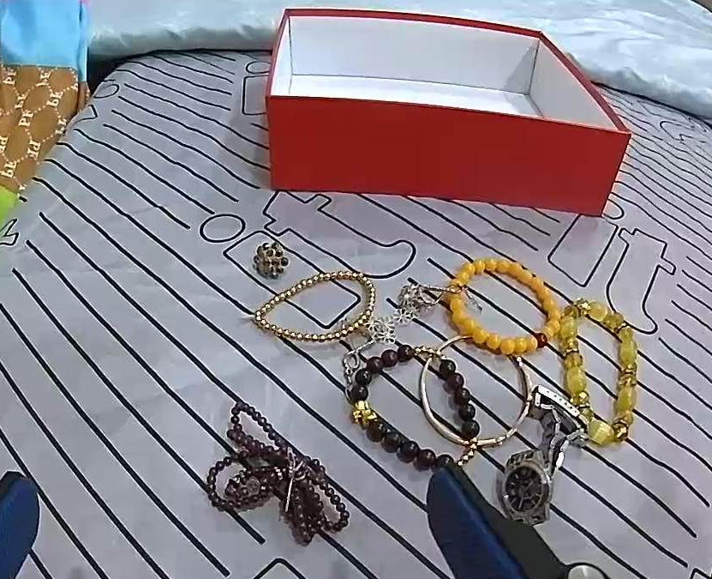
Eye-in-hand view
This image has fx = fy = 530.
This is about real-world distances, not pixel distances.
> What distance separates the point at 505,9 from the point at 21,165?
About 54.7 cm
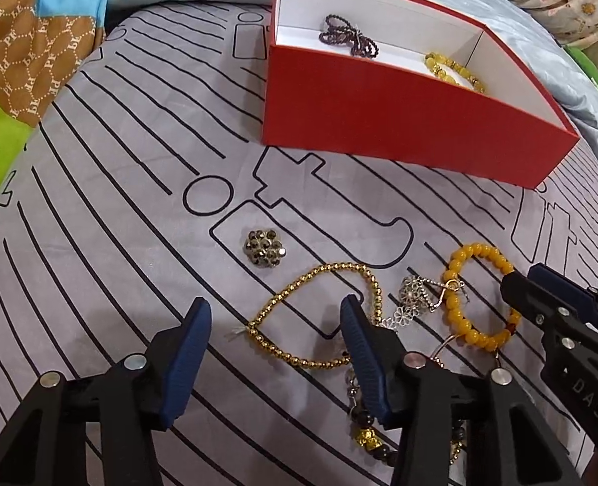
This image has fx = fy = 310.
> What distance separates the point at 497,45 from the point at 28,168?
About 42.0 cm
